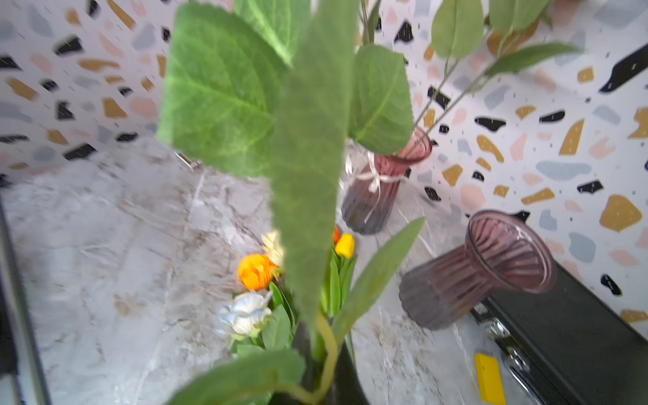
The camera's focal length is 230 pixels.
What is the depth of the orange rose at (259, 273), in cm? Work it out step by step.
Physical span ≈ 5.9 cm
Opposite edges: (239, 264), (272, 279)
Apparent span = √((272 - 239)² + (279 - 264)²) = 36 px
Distance from the camera = focal length · physical span / apparent span = 230 · 5.9 / 36 = 37.7 cm
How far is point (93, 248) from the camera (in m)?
0.410
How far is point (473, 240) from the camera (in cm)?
26.3
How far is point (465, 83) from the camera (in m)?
0.438
